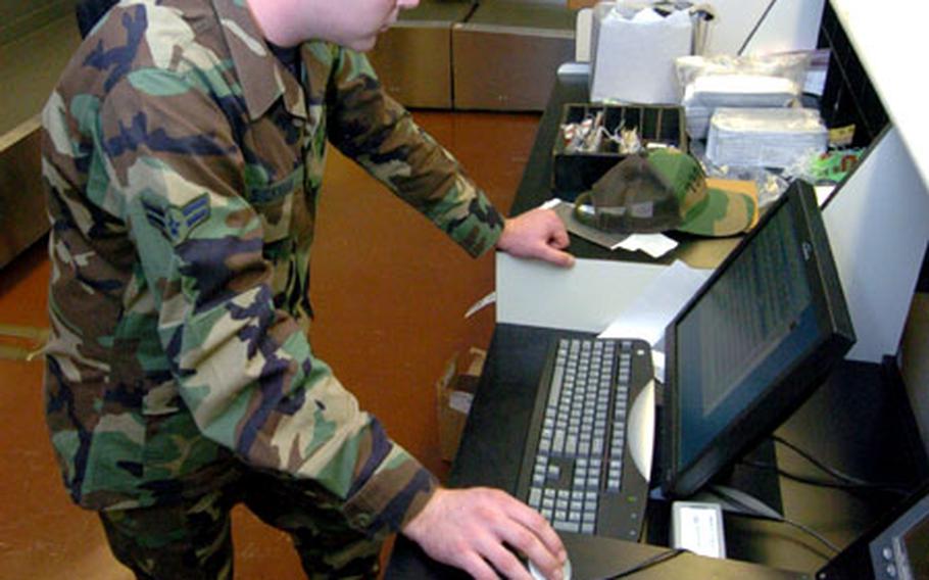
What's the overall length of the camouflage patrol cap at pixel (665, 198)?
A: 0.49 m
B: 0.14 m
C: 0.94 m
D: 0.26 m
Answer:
D
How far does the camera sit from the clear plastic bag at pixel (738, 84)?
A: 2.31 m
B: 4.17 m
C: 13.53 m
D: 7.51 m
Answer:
A
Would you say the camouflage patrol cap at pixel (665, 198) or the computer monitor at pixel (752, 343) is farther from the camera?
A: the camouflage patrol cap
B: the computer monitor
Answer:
A
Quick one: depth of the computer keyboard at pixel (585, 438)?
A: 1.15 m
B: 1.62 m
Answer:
B
